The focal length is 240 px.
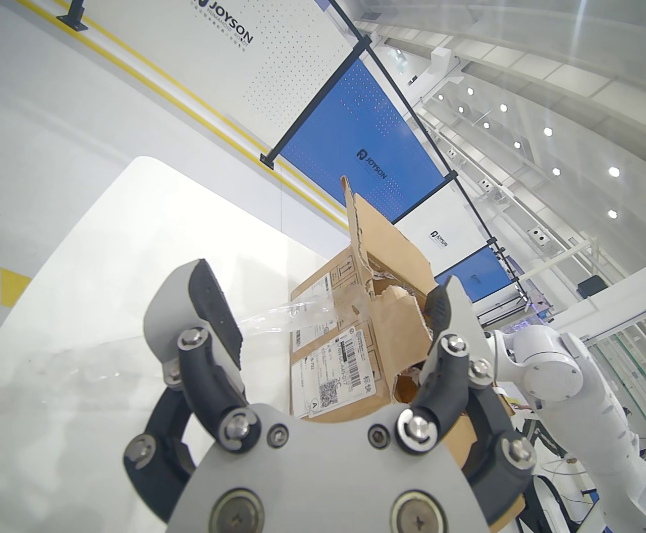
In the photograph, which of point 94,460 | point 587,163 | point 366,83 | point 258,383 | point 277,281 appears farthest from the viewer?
point 587,163

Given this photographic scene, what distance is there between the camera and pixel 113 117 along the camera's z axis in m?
1.133

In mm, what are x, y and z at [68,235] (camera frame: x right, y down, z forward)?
(-285, -34, 247)

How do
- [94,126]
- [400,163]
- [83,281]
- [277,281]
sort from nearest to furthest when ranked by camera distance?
[83,281], [277,281], [94,126], [400,163]

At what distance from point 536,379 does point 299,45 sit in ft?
6.824

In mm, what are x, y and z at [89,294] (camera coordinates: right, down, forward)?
(-248, 28, 236)

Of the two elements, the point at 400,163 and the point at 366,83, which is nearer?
the point at 366,83

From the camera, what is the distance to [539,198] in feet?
19.234

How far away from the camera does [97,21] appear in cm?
129.0

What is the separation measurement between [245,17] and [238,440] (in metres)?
2.115

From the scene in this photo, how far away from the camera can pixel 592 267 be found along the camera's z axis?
16.374 ft

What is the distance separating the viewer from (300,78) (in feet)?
5.480

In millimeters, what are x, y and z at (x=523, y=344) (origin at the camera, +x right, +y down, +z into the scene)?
(294, 118, 352)

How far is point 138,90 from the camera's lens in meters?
1.355

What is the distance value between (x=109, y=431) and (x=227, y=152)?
1889 mm

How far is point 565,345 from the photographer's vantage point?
0.323 metres

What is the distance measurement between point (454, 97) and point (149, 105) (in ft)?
27.029

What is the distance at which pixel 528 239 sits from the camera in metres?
5.659

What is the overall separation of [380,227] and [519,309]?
17.141 ft

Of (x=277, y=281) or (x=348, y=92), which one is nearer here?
(x=277, y=281)

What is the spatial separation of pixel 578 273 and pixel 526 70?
4.780 meters

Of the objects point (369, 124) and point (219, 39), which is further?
point (369, 124)

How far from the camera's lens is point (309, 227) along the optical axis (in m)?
2.017
